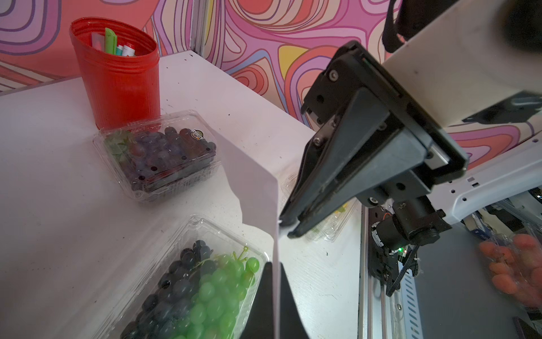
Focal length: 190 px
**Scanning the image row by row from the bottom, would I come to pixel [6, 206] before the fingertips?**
no

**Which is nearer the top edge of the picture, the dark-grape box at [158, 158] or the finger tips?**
the dark-grape box at [158, 158]

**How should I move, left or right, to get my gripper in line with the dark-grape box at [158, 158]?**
left

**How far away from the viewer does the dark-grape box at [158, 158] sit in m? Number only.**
0.286

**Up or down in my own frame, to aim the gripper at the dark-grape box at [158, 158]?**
down

